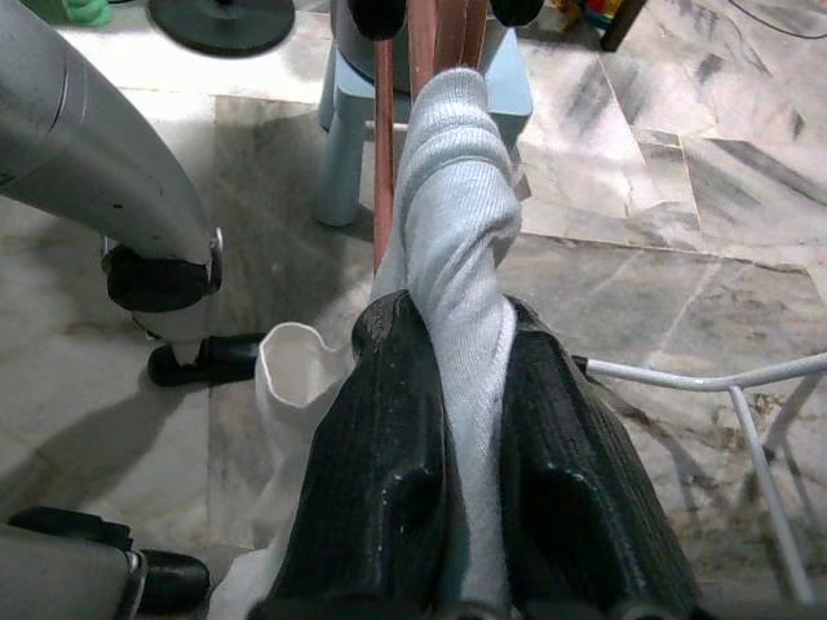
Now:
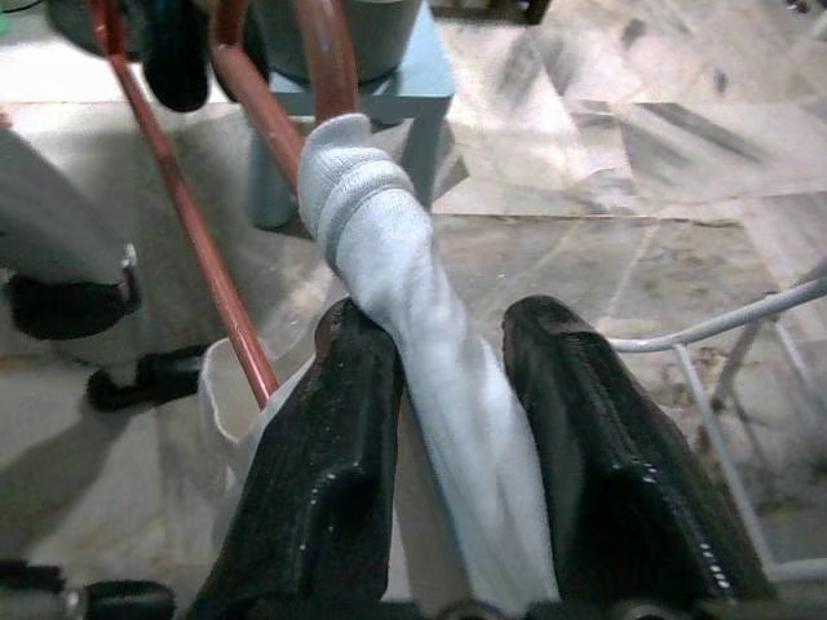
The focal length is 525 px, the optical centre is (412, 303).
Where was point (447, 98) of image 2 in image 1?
[525, 117]
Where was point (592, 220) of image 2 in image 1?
[652, 251]
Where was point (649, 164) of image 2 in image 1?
[715, 201]
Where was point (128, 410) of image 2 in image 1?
[184, 387]
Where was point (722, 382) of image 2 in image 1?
[775, 432]
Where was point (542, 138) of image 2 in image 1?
[607, 165]
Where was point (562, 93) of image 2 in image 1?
[632, 122]
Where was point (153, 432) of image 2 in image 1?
[205, 412]
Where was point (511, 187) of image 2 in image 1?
[572, 211]
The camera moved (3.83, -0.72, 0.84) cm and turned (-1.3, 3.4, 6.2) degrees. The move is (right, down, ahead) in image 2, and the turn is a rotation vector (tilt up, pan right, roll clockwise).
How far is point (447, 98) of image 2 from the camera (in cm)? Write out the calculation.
Same point in image 1: (525, 117)
Lens distortion: small
Corrected for the turn = (525, 117) rotated by (1.3, -3.4, -6.2) degrees = (472, 96)
Parallax in x = 472 - 447 = 25 px
Pixels from centre = 472 - 412 = 60 px
Depth = (focal length × move right - pixels from centre × move ahead) / parallax = (525 × 3.83 - 60 × 0.84) / 25 = (2010.75 - 50.4) / 25 = 1960.35 / 25 = 78.4 cm
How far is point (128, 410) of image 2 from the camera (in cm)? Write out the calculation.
Same point in image 1: (184, 387)
Lens distortion: small
Corrected for the turn = (184, 387) rotated by (1.3, -3.4, -6.2) degrees = (157, 403)
Parallax in x = 157 - 128 = 29 px
Pixels from centre = 157 - 412 = -255 px
Depth = (focal length × move right - pixels from centre × move ahead) / parallax = (525 × 3.83 - (-255) × 0.84) / 29 = (2010.75 - (-214.2)) / 29 = 2224.95 / 29 = 76.7 cm
